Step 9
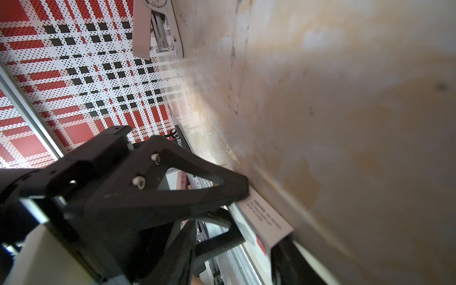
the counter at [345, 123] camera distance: 1.6 in
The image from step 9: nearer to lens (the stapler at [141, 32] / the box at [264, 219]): The box
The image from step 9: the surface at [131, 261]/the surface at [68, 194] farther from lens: The surface at [131, 261]
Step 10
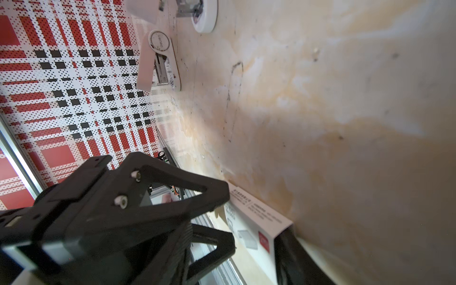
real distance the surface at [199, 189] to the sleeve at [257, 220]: 1.8 in
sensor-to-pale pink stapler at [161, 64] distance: 7.7 in
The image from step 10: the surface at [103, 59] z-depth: 22.1 in
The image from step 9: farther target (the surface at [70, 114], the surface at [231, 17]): The surface at [70, 114]
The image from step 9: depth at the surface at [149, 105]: 26.7 in
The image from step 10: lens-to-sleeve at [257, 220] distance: 3.5 in
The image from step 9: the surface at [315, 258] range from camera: 2.7 in
